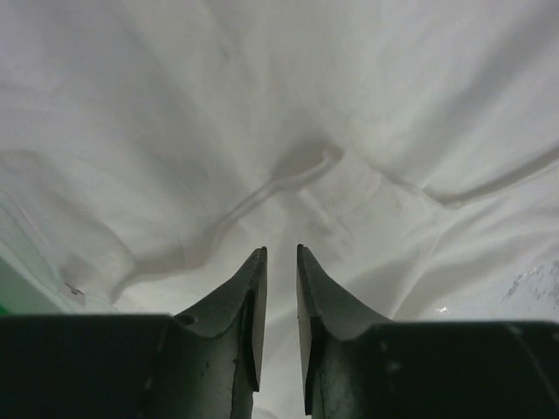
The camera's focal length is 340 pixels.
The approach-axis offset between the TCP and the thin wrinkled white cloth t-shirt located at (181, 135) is 0.046 m.
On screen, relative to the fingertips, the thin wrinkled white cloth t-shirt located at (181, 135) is higher.
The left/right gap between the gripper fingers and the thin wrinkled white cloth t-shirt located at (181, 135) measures 0.046 m left.
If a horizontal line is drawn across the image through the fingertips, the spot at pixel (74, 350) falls below it.
